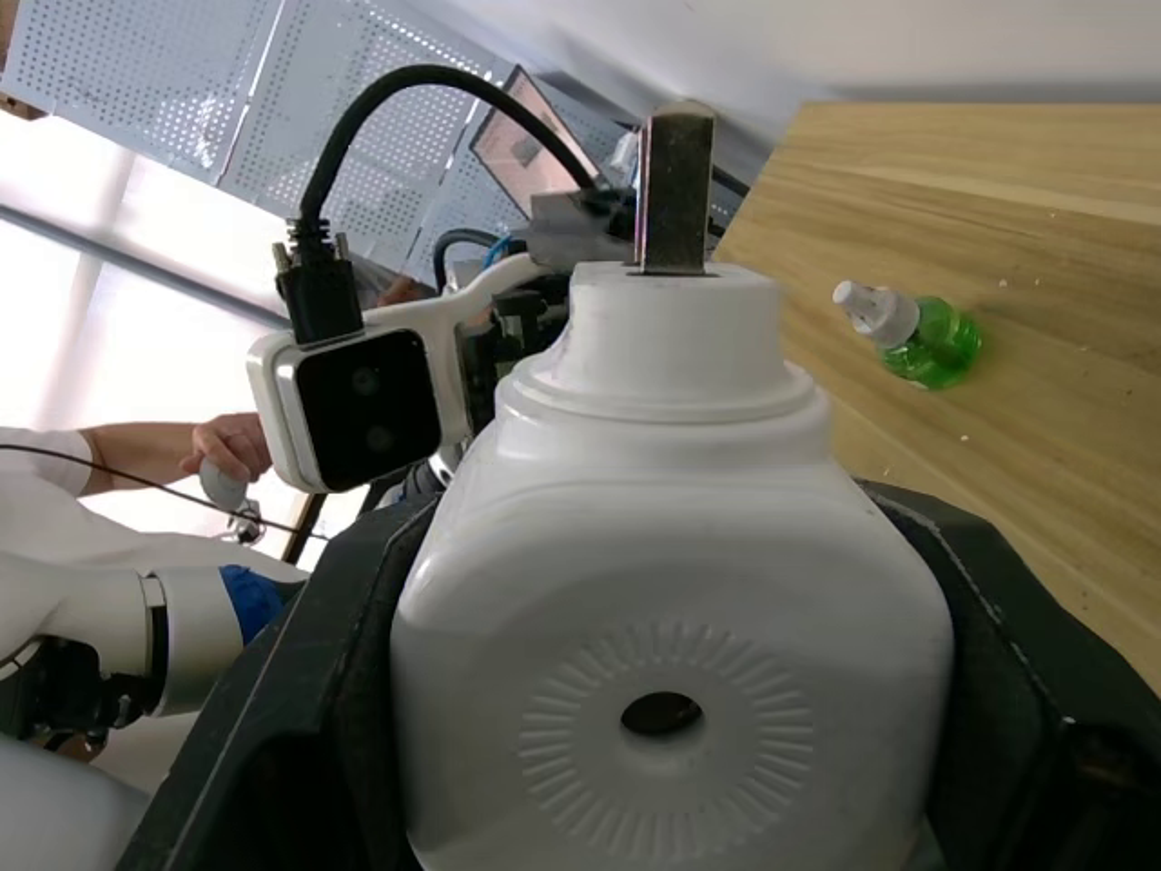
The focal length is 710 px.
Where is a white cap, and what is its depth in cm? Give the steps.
Pixel: (884, 316)
Edge pixels: (834, 291), (913, 331)
Apparent span = sqrt((913 - 834)**2 + (331 - 291)**2) = 89 px
Real span ~ 4.5 cm
Distance from the camera = focal length * real span / apparent span = 710 * 4.5 / 89 = 35.9 cm
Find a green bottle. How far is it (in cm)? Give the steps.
Pixel: (929, 343)
Edge pixels: (833, 294), (971, 363)
Apparent span = sqrt((971 - 833)**2 + (363 - 294)**2) = 154 px
Real span ~ 8.3 cm
Distance from the camera = focal length * real span / apparent span = 710 * 8.3 / 154 = 38.3 cm
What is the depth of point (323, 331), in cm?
19.7
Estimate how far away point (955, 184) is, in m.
0.451
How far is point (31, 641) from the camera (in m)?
0.312
